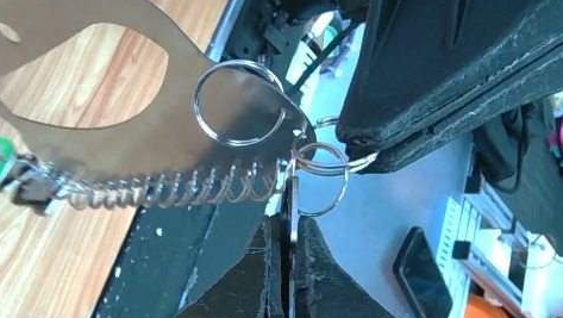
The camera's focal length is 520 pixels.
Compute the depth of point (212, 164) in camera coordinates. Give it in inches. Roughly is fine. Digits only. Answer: 6
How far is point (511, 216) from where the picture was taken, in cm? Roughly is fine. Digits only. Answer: 91
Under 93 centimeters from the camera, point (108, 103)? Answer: yes
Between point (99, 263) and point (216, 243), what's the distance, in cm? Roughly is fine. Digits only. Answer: 10
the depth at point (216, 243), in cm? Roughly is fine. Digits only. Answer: 44
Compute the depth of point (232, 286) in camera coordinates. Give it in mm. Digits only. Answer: 94
